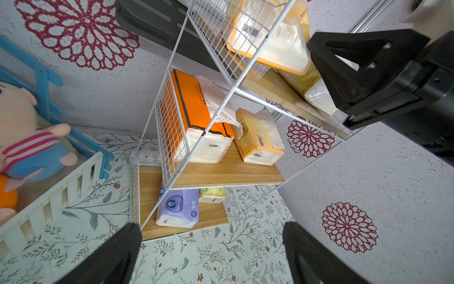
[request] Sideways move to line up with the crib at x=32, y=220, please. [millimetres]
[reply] From here, 297 mm to the left.
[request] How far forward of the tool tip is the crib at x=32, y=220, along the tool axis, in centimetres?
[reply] About 11.1 cm, forward only.
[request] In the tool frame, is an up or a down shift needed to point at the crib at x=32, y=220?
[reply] Move the gripper down.
